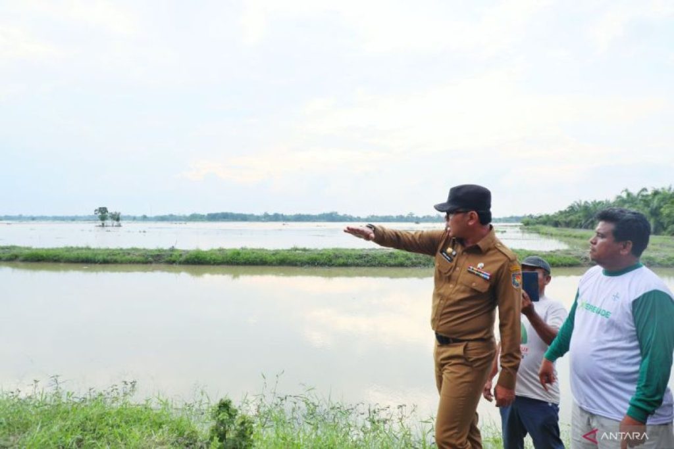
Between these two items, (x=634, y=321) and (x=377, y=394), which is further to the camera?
(x=377, y=394)

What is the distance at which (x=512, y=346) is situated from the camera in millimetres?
1741

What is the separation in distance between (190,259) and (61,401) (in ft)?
37.5

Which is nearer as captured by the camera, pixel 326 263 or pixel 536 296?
pixel 536 296

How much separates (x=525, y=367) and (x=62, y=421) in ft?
9.13

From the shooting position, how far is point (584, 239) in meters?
22.2

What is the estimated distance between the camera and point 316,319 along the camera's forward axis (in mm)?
7012

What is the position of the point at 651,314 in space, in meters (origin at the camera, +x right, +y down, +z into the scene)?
(1.04, 0.30, 1.38)

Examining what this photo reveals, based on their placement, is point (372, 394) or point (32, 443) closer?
point (32, 443)

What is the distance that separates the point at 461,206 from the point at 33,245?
23157 millimetres

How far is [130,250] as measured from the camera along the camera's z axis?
15516mm

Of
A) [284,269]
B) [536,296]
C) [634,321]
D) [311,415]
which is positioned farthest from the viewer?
[284,269]

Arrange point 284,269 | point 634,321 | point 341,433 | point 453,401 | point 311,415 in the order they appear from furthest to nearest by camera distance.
point 284,269 > point 311,415 > point 341,433 > point 453,401 > point 634,321

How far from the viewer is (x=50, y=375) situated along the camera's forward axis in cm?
450

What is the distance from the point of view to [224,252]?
14867mm

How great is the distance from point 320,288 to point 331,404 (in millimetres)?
6114

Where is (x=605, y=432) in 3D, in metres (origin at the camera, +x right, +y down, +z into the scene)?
(0.98, 0.76, 1.52)

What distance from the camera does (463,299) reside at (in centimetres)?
181

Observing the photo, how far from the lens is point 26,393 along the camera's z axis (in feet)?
12.5

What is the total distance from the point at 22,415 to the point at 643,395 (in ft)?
11.0

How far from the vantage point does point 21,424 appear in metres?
2.60

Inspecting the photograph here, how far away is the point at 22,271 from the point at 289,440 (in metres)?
13.1

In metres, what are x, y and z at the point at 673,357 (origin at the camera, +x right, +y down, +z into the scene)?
(1.18, 0.47, 1.46)
